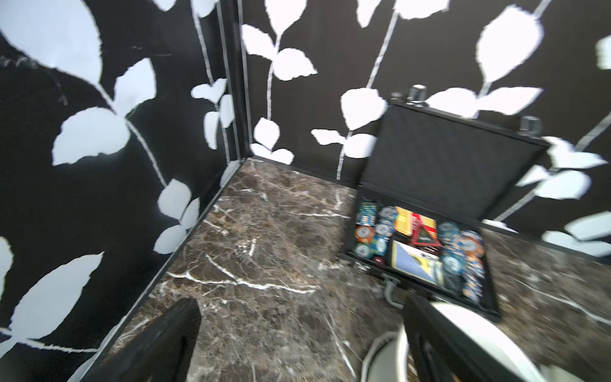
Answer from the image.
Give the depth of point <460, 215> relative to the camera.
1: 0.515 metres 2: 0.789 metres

1

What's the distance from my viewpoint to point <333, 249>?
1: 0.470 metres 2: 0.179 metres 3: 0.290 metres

1

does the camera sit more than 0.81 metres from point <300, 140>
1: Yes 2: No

2

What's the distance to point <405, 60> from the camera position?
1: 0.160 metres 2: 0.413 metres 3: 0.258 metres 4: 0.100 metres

2

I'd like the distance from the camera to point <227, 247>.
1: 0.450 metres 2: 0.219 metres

1

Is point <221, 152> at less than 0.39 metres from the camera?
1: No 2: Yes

1

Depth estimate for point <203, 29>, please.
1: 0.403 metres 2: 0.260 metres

1

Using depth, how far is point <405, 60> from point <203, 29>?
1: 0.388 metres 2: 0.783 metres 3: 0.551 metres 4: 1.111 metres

1

